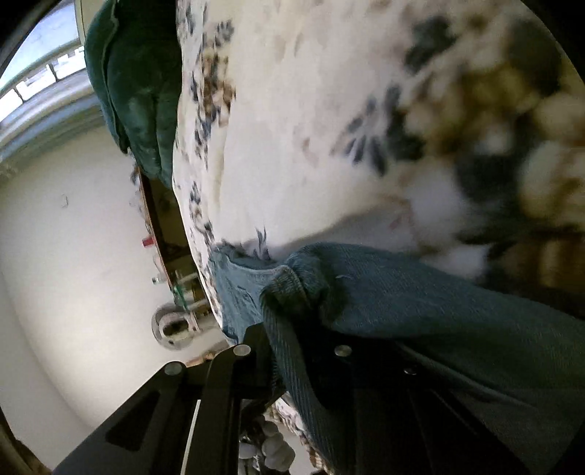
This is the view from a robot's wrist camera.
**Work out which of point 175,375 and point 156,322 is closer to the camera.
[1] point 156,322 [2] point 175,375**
2

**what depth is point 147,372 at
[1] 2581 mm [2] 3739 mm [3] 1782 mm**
3

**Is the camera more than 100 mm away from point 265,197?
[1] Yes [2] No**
1

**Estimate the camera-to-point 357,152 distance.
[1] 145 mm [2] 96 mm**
2

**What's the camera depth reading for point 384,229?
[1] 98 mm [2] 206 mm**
1

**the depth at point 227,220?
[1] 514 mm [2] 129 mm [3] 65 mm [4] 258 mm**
4

